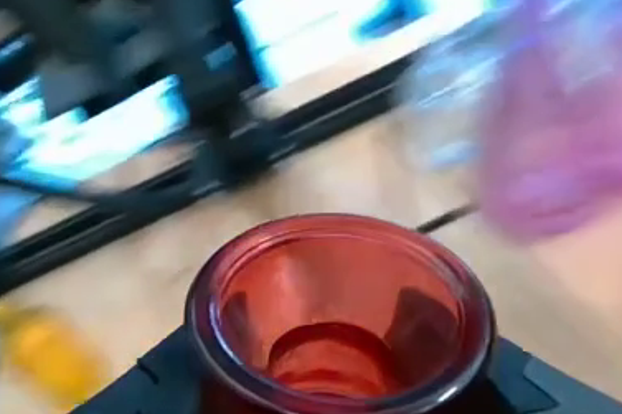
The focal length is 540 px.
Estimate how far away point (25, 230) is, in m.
0.794
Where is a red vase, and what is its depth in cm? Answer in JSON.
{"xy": [342, 317], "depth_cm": 9.7}
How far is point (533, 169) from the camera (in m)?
0.281
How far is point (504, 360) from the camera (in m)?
0.076
